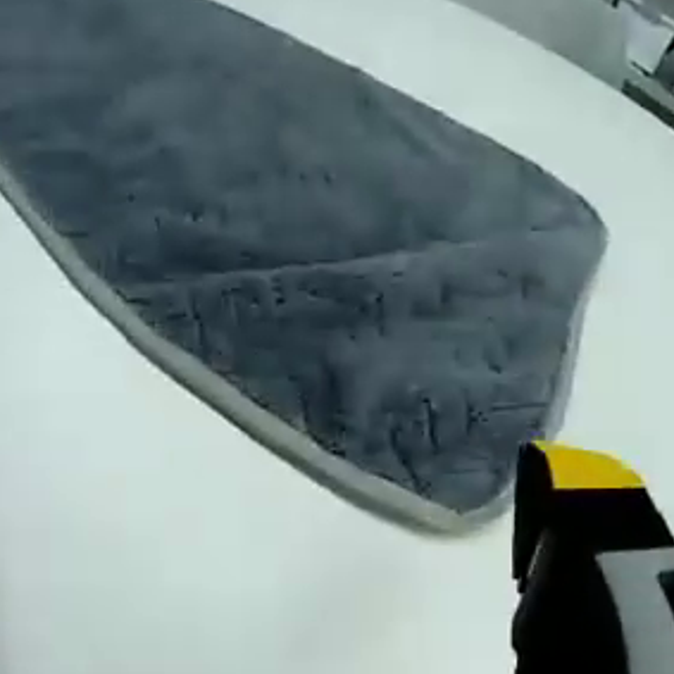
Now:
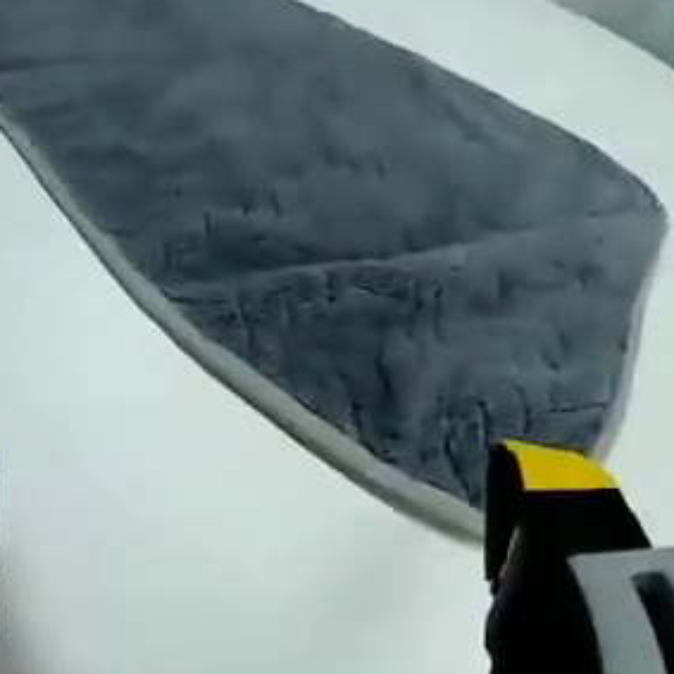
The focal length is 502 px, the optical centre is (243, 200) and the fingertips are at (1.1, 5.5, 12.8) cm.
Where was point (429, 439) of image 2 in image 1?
[376, 433]
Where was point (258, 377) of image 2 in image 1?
[210, 374]
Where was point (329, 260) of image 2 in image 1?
[279, 265]
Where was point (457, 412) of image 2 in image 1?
[402, 408]
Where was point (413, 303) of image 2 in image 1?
[357, 307]
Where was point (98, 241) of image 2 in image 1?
[53, 242]
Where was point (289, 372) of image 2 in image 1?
[240, 370]
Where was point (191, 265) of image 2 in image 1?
[142, 266]
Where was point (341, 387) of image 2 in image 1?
[290, 384]
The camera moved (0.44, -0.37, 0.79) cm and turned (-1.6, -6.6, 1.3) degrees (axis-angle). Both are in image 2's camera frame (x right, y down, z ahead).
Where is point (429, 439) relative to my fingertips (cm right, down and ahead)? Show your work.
Same point in image 1: (376, 433)
Lens distortion: too large to triangulate
Estimated depth ≈ 14.9 cm
Right of the camera ≈ 6.4 cm
Down from the camera ≈ 8.2 cm
Offset = (right, down, depth) − fingertips = (6.4, 8.2, 14.9) − (1.1, 5.5, 12.8) = (5.3, 2.7, 2.1) cm
If I closed now, would that point be between the fingertips? no
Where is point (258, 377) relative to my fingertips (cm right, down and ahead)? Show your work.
Same point in image 1: (210, 374)
Lens distortion: small
Without the rotation = (210, 374) rotated by (1.6, 6.6, -1.3) degrees = (272, 358)
Disparity in y = 358 − 377 = -19 px
Pixels from centre = 358 − 200 = 158 px
Depth = (focal length × move down − pixels from centre × move ahead) / disparity = (502 × (-0.37) − 158 × 0.79) / (-19) = (-185.74 − 124.82) / (-19) = -310.56 / (-19) = 16.3 cm
Right of the camera ≈ 0.5 cm
Down from the camera ≈ 6.1 cm
Offset = (right, down, depth) − fingertips = (0.5, 6.1, 16.3) − (1.1, 5.5, 12.8) = (-0.6, 0.6, 3.5) cm
If I closed now, would that point be between the fingertips? no
